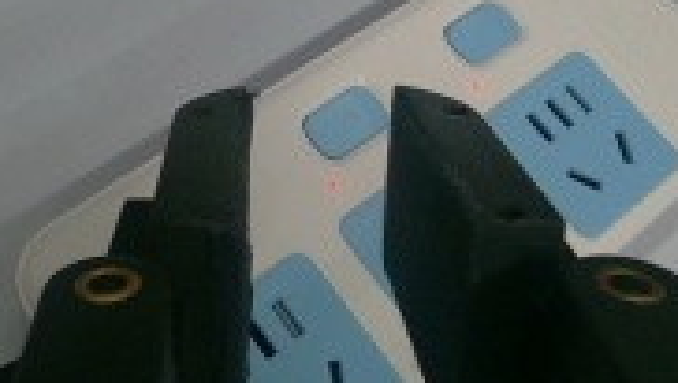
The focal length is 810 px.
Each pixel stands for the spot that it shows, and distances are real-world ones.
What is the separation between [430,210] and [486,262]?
0.014 m

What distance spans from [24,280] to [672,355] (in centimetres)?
11.5

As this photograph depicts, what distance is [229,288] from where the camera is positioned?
80 mm

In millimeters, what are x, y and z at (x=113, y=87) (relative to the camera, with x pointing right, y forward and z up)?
(-56, 194, 26)

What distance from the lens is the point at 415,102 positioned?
0.103 meters

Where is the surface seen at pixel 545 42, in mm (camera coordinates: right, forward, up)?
(47, 191, 35)

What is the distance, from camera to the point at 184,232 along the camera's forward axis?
7.7 cm

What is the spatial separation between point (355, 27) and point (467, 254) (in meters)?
0.145

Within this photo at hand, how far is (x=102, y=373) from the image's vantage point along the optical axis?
0.061 metres

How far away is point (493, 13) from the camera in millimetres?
190

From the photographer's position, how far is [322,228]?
162mm

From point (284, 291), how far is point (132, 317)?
9.0cm

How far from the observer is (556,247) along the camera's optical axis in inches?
3.14

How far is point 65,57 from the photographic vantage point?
0.632ft

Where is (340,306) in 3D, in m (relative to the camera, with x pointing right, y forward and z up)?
(0.000, 0.158, -0.022)

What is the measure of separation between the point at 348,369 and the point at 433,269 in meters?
0.070

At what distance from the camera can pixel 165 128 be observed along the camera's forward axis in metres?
0.193
